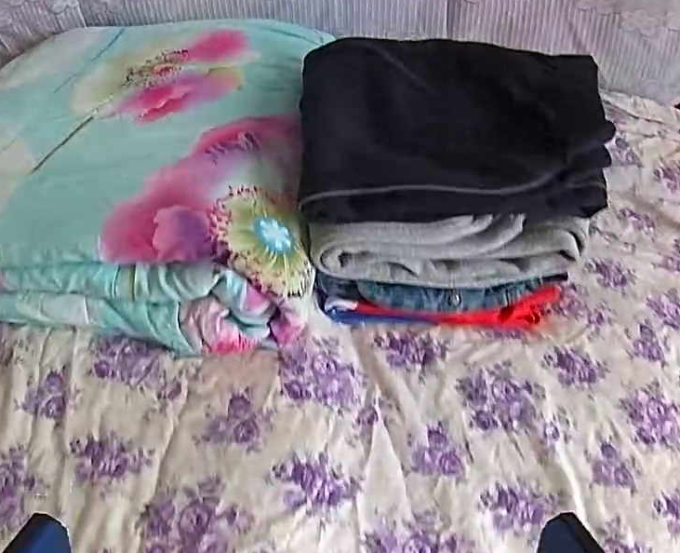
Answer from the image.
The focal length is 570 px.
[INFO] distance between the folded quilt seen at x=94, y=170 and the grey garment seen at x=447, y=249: 30.6 cm.
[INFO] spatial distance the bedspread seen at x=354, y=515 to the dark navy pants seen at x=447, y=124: 31.1 cm.
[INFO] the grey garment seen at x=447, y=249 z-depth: 46.2 cm.
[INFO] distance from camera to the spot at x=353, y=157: 43.3 cm.
